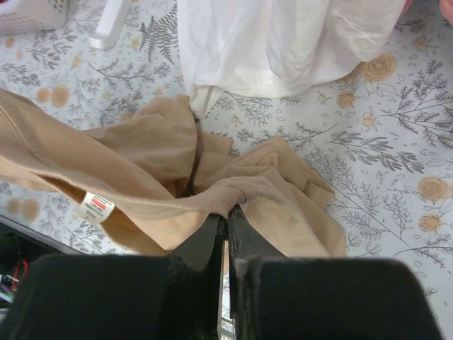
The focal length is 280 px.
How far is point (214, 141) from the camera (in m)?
0.389
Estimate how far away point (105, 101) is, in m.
0.449
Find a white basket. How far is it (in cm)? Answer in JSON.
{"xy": [21, 15], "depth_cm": 41.3}
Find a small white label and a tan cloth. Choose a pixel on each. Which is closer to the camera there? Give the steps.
Small white label: pixel (95, 208), depth ~ 18.0 cm
Tan cloth: pixel (115, 162), depth ~ 20.1 cm
Compare the depths: 18.0 < 20.1
Closer to the camera: small white label
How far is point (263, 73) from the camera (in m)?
0.367
